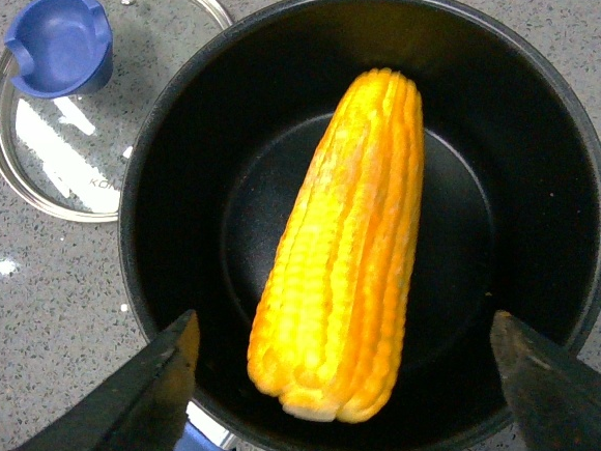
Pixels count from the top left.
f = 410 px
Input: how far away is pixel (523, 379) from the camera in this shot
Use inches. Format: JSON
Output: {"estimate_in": 3.4}
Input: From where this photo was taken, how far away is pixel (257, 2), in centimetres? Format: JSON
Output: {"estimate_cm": 26.1}
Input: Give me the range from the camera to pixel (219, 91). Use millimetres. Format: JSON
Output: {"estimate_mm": 177}
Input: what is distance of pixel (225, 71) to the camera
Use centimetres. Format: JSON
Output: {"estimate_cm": 17.0}
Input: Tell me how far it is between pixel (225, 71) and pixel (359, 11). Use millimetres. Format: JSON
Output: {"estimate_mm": 58}
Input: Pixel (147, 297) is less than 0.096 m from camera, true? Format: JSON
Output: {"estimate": false}
